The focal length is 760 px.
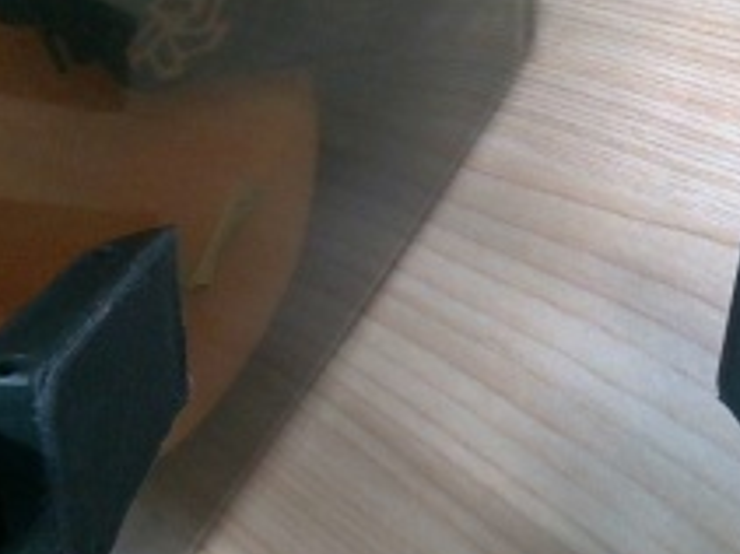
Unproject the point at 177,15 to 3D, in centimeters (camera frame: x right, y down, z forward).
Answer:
(-2.6, -3.5, 10.1)

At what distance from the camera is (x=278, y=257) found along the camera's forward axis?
0.138 meters

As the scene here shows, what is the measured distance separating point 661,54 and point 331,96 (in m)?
0.096

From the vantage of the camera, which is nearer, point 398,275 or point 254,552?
point 254,552

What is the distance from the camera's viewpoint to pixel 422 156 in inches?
6.46

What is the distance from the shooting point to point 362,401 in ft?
0.513

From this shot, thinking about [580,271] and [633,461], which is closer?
[633,461]

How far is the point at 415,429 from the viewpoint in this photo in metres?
0.150

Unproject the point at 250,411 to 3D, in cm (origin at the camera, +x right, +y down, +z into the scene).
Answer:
(-2.3, 2.6, 15.0)

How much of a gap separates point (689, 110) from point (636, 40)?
27mm

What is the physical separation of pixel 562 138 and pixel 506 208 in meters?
0.023

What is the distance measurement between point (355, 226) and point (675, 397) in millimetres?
69

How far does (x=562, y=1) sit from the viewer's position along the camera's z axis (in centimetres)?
20.2

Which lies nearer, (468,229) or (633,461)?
(633,461)

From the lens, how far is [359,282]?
163 mm

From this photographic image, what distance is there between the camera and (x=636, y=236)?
0.159 metres

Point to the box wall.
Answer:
[71, 85]

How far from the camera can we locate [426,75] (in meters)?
0.153
